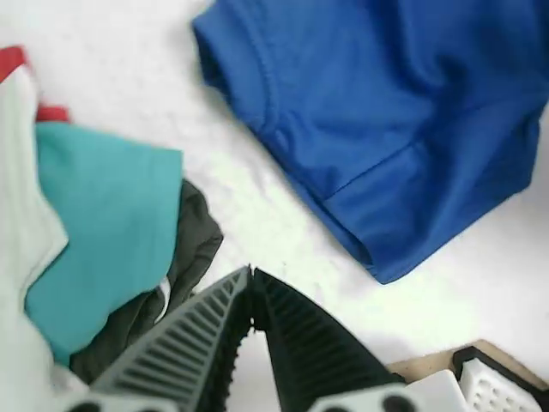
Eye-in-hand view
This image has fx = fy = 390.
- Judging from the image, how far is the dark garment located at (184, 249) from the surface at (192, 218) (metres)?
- 0.019 m
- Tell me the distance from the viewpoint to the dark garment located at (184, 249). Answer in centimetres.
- 22.8 cm
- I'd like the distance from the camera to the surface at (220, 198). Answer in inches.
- 9.6 in
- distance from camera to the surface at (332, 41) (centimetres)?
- 21.1 cm
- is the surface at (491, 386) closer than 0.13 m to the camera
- no
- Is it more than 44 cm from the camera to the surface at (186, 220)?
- no
